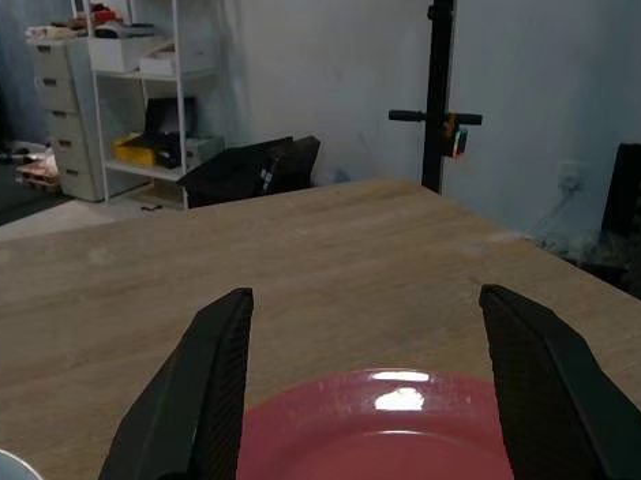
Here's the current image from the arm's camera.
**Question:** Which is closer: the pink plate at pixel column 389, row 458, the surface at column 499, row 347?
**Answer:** In the comparison between the pink plate at pixel column 389, row 458 and the surface at column 499, row 347, the closer to the camera is the surface at column 499, row 347.

